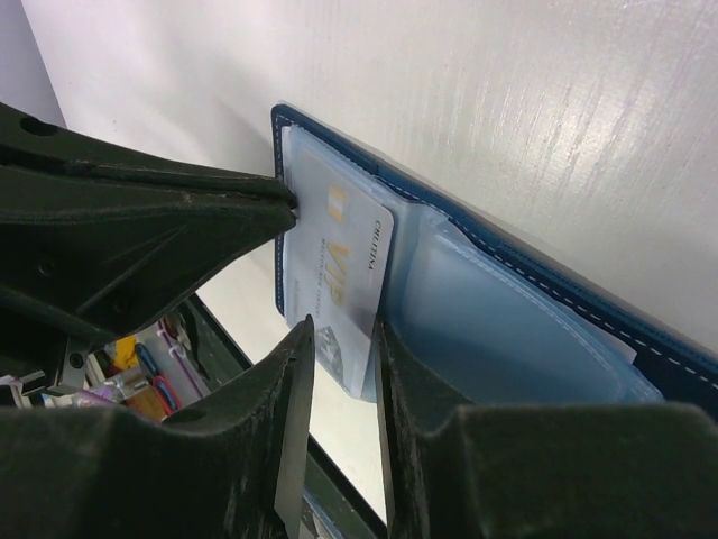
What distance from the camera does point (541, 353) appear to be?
102 mm

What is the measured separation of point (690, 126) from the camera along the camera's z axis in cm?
7.1

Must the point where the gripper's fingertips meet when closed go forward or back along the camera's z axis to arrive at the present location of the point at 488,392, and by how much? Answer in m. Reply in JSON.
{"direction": "back", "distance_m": 0.028}

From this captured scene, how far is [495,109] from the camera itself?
9.6 cm

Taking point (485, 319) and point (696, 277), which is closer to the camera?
point (696, 277)

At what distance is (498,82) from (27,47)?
0.65m

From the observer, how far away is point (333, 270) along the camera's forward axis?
0.16 metres

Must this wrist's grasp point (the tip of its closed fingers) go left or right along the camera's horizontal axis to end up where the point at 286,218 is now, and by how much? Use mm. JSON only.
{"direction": "left", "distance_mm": 21}

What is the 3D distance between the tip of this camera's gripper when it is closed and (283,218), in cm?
4.6

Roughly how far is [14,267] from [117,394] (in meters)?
0.93

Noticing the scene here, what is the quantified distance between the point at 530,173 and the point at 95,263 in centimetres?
13.9

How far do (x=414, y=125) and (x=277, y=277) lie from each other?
11.2 cm

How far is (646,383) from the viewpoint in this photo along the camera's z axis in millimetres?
87

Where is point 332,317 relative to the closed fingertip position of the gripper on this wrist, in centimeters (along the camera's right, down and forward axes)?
(-0.5, -0.2, 2.0)

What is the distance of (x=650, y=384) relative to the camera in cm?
8.7

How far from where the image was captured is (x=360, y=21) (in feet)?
0.38

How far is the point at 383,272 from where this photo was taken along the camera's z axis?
0.13m

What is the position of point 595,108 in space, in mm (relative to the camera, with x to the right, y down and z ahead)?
(43, -30, 80)

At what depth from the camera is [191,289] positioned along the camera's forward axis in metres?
0.17

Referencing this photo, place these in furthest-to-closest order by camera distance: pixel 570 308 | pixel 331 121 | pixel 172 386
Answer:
pixel 172 386 → pixel 331 121 → pixel 570 308

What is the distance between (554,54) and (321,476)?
29.5cm

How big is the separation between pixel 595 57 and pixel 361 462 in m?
0.21

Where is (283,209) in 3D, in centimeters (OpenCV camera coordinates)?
(-2.8, -2.2, 15.7)

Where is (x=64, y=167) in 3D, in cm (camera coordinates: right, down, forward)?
(-8.9, -3.1, 13.0)

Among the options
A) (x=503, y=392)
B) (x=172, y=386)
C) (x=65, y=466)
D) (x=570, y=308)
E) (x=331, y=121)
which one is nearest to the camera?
(x=65, y=466)

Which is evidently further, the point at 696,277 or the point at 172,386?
the point at 172,386

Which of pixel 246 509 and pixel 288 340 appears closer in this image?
pixel 246 509
